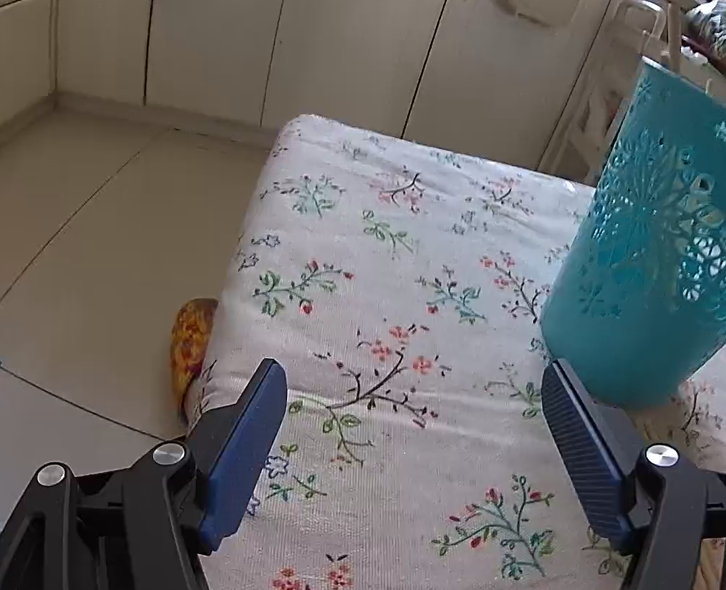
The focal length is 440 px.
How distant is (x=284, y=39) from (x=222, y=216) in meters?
0.46

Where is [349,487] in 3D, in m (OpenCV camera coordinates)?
(-0.006, 0.071, 0.151)

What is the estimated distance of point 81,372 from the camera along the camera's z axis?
1.924 feet

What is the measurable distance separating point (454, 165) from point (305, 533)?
312 mm

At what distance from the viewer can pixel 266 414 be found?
10.6 cm

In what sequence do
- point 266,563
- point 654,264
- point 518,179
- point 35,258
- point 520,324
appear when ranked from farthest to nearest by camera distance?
point 35,258 → point 518,179 → point 520,324 → point 654,264 → point 266,563

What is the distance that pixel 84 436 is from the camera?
52.0 cm

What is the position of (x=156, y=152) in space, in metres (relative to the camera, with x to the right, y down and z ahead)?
(-0.558, -0.362, 1.037)

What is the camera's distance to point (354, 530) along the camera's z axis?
140mm

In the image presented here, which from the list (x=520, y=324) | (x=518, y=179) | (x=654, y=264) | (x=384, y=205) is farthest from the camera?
(x=518, y=179)

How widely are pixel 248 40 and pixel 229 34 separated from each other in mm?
54

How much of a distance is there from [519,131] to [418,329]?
979 mm

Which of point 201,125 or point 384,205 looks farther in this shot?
point 201,125

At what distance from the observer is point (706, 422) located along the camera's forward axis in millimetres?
207

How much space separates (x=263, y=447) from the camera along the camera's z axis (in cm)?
10.2

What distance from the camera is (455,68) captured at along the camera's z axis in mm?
931

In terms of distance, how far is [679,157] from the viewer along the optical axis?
134 mm

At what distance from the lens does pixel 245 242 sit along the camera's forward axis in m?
0.24

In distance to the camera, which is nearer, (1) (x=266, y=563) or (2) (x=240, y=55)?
(1) (x=266, y=563)

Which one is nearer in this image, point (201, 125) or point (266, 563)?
point (266, 563)

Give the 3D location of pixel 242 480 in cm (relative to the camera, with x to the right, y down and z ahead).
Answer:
(-2.7, 4.0, 8.7)

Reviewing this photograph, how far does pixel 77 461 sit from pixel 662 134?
701 millimetres

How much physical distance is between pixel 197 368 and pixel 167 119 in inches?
33.96
